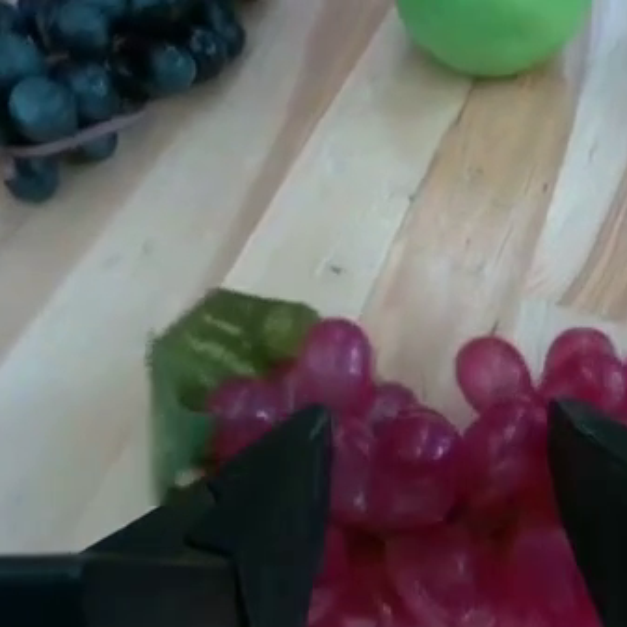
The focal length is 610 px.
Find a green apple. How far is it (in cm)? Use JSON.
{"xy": [492, 38], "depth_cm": 19.9}
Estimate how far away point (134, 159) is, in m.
0.209
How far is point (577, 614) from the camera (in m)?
0.098
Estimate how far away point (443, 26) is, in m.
0.201
